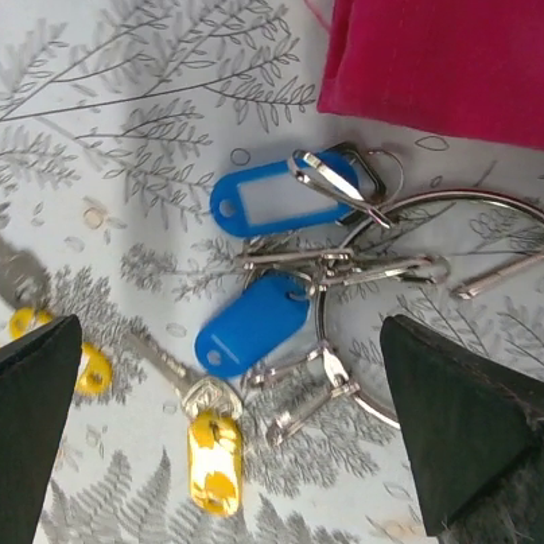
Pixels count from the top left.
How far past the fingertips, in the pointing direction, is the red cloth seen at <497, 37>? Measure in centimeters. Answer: 3.5 cm
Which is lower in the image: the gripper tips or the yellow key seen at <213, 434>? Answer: the yellow key seen at <213, 434>
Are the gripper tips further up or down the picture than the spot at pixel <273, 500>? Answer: up
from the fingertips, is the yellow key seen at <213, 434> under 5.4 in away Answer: yes
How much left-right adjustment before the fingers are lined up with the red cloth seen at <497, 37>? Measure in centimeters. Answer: right by 6.1 cm
